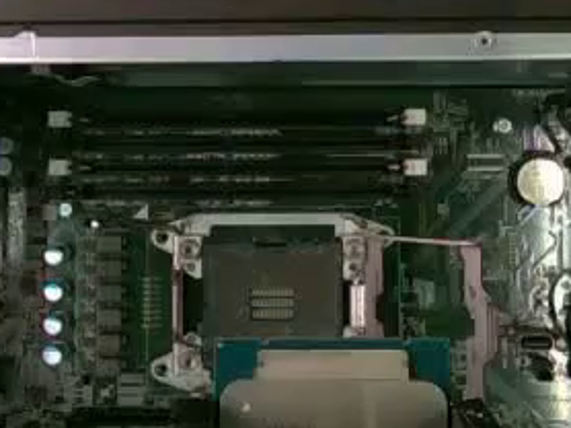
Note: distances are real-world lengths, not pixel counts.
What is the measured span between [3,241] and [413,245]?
0.579 feet

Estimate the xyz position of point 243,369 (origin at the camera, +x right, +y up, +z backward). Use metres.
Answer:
(-0.009, -0.032, -0.172)

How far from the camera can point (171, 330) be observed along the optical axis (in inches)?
13.90

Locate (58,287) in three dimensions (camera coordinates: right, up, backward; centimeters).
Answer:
(-9.5, -3.0, -34.4)

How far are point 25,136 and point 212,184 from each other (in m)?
0.084

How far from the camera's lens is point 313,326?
351mm

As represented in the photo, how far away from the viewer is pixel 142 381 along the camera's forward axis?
1.163ft

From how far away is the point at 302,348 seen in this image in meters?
0.171

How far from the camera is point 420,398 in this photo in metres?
0.159

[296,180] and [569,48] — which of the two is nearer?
[569,48]

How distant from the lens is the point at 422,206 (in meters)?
0.350

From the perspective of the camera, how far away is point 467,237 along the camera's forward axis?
1.149ft

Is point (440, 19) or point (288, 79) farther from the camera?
point (288, 79)

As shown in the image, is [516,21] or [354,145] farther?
[354,145]

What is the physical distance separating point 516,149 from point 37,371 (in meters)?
0.225

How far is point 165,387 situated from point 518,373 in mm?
149

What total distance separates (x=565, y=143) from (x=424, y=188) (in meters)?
0.064

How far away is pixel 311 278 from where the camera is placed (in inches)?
13.77

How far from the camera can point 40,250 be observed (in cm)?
35.3

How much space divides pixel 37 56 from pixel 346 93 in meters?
0.171

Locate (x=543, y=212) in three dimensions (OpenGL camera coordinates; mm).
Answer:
(110, 1, -349)
